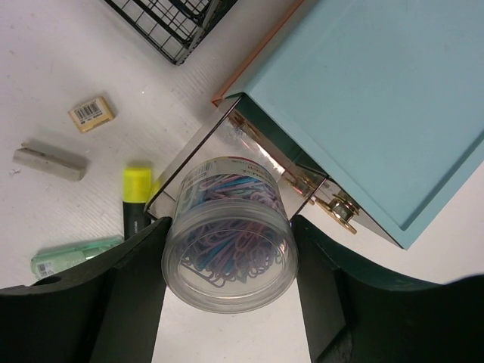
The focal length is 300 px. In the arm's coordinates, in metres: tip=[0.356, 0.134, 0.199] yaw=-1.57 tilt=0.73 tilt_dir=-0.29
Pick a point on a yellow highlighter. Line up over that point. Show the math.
Yellow highlighter: pixel (137, 178)
Going straight down, the gripper lands at: (233, 222)
Offset right in the picture ≈ -0.059 m
Offset up in the picture ≈ 0.001 m
Picture right, in the arm's axes = (cos(yaw), sin(yaw)) = (cos(-1.57), sin(-1.57)) = (0.001, -1.000)
Picture up, in the arm's axes = (-sin(yaw), cos(yaw)) = (1.000, 0.001)
Move = offset right * picture right + offset up * picture up = -0.059 * (0.001, -1.000) + 0.001 * (1.000, 0.001) = (0.001, 0.059) m
Target = tip + move = (0.356, 0.134) + (0.001, 0.059) = (0.357, 0.193) m
Length of the move = sqrt(0.001^2 + 0.059^2) = 0.059 m
Lined up before moving (within 0.02 m)? 0.059 >= 0.02, so no
